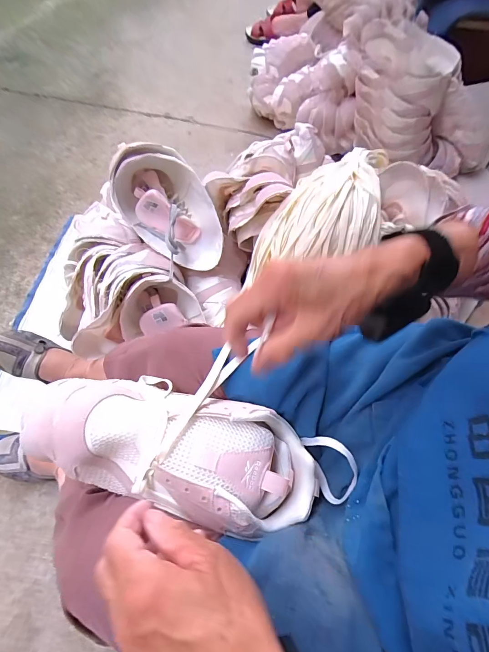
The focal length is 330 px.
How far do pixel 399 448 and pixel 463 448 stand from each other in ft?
0.194

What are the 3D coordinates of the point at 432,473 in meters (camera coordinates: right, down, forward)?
(0.142, 0.111, 0.251)

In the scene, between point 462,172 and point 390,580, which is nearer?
point 390,580

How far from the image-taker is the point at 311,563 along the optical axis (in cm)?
28.1

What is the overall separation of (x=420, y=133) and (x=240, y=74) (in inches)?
34.09

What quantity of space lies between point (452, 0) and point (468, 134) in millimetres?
539

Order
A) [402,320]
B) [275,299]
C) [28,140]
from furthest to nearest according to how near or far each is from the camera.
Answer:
1. [28,140]
2. [402,320]
3. [275,299]

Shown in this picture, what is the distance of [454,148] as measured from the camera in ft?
3.103

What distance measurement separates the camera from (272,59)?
1.142 meters

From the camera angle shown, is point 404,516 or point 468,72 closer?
point 404,516

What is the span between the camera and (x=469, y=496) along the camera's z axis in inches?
8.74

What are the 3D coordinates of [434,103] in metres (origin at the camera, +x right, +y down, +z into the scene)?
(0.476, -0.560, 0.836)

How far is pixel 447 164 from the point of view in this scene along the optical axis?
0.941 m

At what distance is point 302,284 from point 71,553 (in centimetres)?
28.5

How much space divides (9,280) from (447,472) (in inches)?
40.85

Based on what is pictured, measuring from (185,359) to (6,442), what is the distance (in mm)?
496

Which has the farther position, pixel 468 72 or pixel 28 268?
pixel 468 72

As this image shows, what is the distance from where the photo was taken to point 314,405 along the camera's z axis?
1.144 ft

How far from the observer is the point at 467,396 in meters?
0.247

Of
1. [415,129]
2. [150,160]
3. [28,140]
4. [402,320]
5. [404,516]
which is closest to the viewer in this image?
[404,516]

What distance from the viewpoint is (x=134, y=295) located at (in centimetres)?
60.4

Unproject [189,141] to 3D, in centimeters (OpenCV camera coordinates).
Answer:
(-20.9, -69.7, 125.6)

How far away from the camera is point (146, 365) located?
0.387 meters
